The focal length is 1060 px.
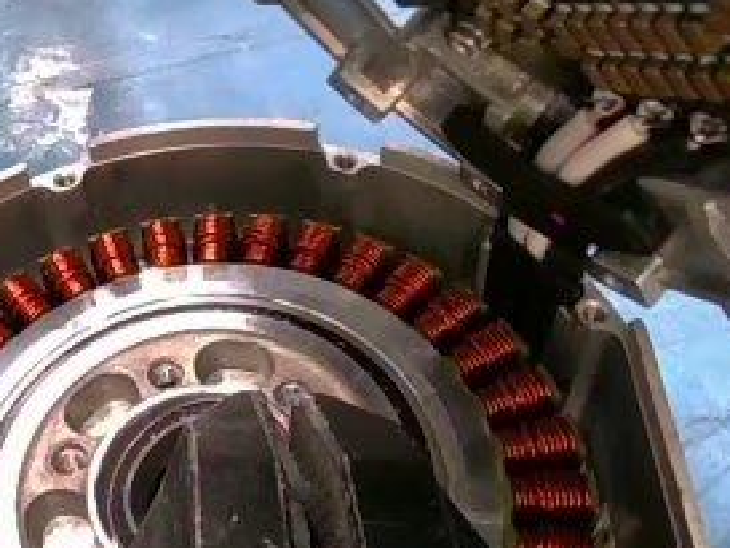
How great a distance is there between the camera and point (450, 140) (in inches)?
4.56

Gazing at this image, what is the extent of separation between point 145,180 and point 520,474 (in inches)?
2.13

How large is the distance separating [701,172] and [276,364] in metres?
0.047

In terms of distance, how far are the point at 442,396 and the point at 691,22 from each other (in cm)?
4.8

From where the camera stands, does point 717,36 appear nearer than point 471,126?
Yes

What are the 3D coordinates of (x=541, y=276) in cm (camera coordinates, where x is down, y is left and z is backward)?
(0.1, -1.8, -11.9)

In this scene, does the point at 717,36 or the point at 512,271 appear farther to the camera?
the point at 512,271

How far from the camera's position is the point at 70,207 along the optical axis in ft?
0.415

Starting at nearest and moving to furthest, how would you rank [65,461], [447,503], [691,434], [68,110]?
[447,503] → [65,461] → [691,434] → [68,110]

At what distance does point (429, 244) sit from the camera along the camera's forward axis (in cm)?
12.8

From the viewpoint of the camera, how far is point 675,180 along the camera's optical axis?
0.097m

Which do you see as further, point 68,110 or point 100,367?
point 68,110

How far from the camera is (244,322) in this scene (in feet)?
0.395

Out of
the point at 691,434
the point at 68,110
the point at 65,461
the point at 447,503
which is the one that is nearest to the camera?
the point at 447,503

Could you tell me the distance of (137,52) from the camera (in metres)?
0.184

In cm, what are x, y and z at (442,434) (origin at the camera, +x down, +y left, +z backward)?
(1.7, -0.8, -11.5)

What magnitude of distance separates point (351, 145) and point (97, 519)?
0.083 meters

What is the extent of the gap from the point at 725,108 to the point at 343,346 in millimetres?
49

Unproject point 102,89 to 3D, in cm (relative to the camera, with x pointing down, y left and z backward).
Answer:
(-3.1, 4.4, -17.8)

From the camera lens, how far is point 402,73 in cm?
11.6

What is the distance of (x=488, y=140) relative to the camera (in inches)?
4.44

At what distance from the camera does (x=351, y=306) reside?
0.123m
